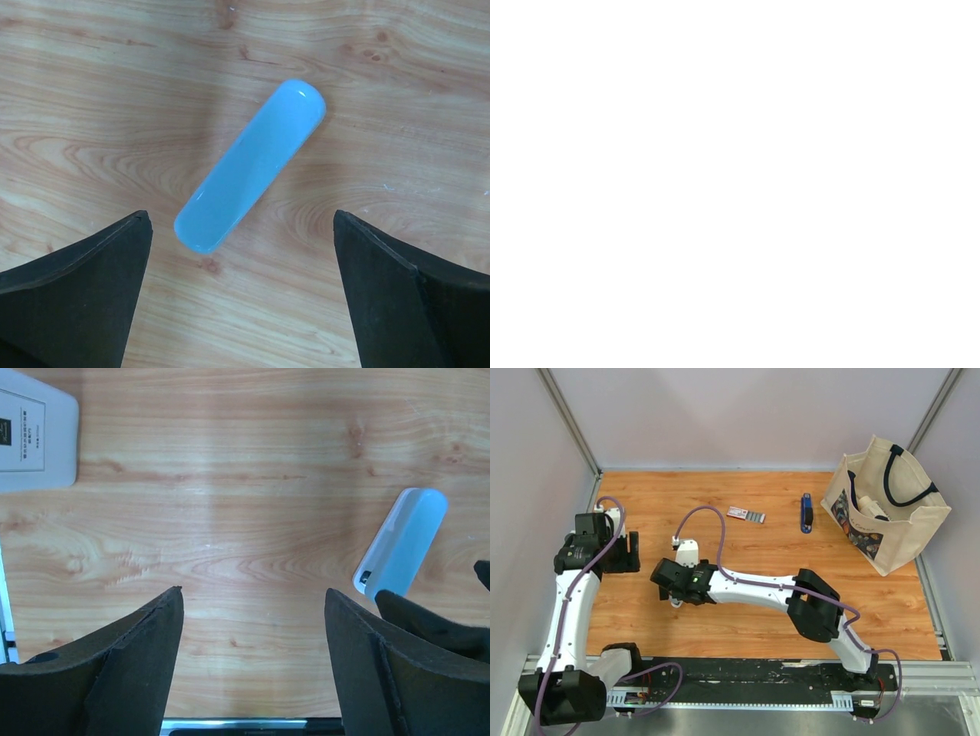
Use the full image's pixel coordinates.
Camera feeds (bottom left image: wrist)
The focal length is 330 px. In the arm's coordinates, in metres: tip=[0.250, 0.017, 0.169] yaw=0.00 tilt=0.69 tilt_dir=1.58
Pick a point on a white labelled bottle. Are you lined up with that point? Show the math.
White labelled bottle: at (0, 430)
Where the gripper would land if it went straight down: (254, 537)
Offset right in the picture ≈ -0.149 m
Offset up in the picture ≈ 0.076 m
Picture right, in the arm's axes = (cos(yaw), sin(yaw)) = (cos(0.00), sin(0.00)) = (1.000, 0.000)
Picture up, in the arm's axes = (-sin(yaw), cos(yaw)) = (0.000, 1.000)
Move = offset right × picture right + offset up × picture up = -0.149 × (1.000, 0.000) + 0.076 × (0.000, 1.000) = (-0.149, 0.076) m
New position = tip + move = (0.250, 0.017) + (-0.149, 0.076) = (0.101, 0.093) m
Distance to move = √((-0.149)² + 0.076²) = 0.167 m
Lined up (within 0.02 m)? 0.167 ≥ 0.02, so no
